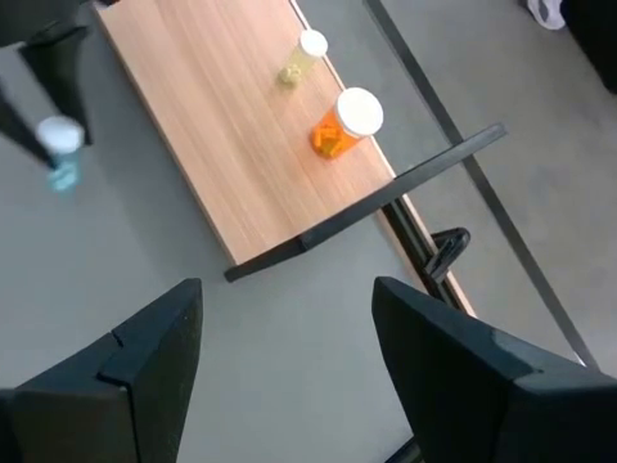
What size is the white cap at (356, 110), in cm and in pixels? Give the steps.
Real size ~ 4.3 cm
Endpoints: (341, 95), (376, 130)
Size in pixels = sqrt((376 - 341)**2 + (130 - 95)**2) = 49 px
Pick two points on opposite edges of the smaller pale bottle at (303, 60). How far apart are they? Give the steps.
Real size ~ 5.7 cm
Endpoints: (291, 83), (319, 33)
Size in pixels = sqrt((319 - 291)**2 + (83 - 33)**2) = 57 px
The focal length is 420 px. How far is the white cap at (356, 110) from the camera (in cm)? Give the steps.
Distance = focal length * real size / size in pixels = 420 * 4.3 / 49 = 36.9 cm
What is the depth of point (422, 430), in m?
0.084
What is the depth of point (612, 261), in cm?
172.1
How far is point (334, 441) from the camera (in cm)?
40.0
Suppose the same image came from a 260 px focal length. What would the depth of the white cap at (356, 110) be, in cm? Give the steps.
Distance = focal length * real size / size in pixels = 260 * 4.3 / 49 = 22.8 cm
